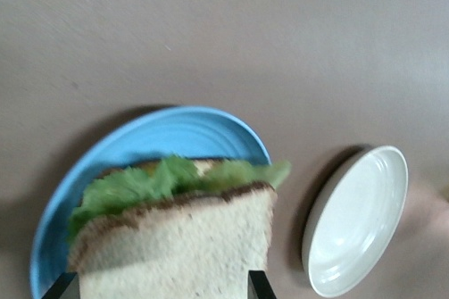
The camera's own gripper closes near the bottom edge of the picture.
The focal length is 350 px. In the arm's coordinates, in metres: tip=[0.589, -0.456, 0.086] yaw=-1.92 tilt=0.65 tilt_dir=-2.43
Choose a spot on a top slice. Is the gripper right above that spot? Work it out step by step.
Top slice: at (175, 267)
Where the gripper would land: (146, 262)
Gap right in the image ≈ 0.016 m
Gap up in the image ≈ -0.009 m
Image right, in the arm's axes = (cos(yaw), sin(yaw)) = (cos(-1.92), sin(-1.92)) = (-0.342, -0.940)
Image up, in the arm's axes = (-sin(yaw), cos(yaw)) = (0.940, -0.342)
Move = gap right × image right + gap up × image up = 0.016 × (-0.342, -0.940) + (-0.009) × (0.940, -0.342) = (-0.014, -0.012) m
Target = tip + move = (0.589, -0.456) + (-0.014, -0.012) = (0.575, -0.468) m
Length of the move = √((-0.014)² + (-0.012)²) = 0.018 m
Lined up (within 0.02 m)? 0.018 < 0.02, so yes
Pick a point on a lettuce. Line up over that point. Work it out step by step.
Lettuce: at (166, 178)
Where the gripper would land: (146, 262)
Gap right in the image ≈ 0.037 m
Gap up in the image ≈ 0.021 m
Image right, in the arm's axes = (cos(yaw), sin(yaw)) = (cos(-1.92), sin(-1.92)) = (-0.342, -0.940)
Image up, in the arm's axes = (-sin(yaw), cos(yaw)) = (0.940, -0.342)
Move = gap right × image right + gap up × image up = 0.037 × (-0.342, -0.940) + 0.021 × (0.940, -0.342) = (0.007, -0.042) m
Target = tip + move = (0.589, -0.456) + (0.007, -0.042) = (0.596, -0.498) m
Length of the move = √(0.007² + (-0.042)²) = 0.043 m
Lined up already (within 0.02 m)? 0.043 ≥ 0.02, so no
